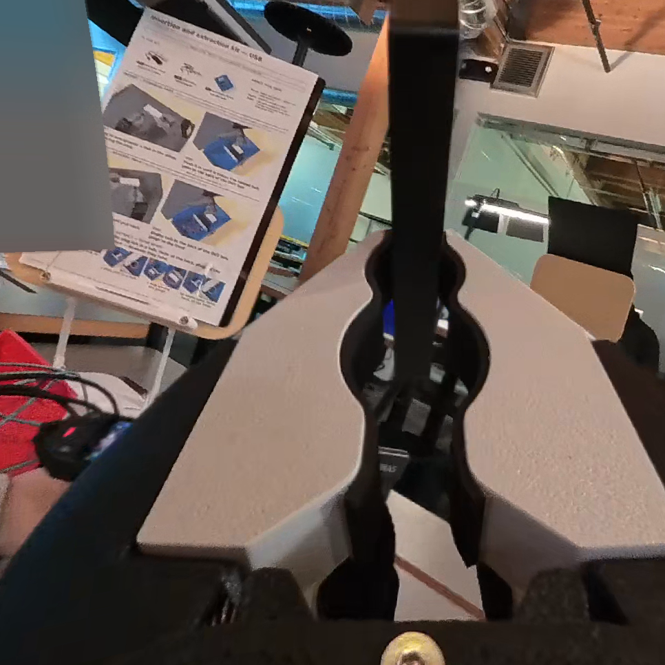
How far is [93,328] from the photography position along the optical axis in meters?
1.131

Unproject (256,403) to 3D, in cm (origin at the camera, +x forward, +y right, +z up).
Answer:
(8.8, -1.0, -1.0)

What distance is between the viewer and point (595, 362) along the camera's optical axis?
0.281 ft

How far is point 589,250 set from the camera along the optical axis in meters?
1.678

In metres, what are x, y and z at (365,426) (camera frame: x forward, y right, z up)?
(0.083, 0.006, -0.013)

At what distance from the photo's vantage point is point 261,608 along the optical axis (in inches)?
2.46

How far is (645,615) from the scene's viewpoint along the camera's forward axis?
56mm

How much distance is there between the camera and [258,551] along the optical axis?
0.069 m

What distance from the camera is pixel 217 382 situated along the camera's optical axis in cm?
9.2

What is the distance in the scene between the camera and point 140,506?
7.6 centimetres

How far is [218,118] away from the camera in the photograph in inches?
34.18

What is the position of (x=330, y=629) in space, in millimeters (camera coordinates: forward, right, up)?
(56, 1, -28)
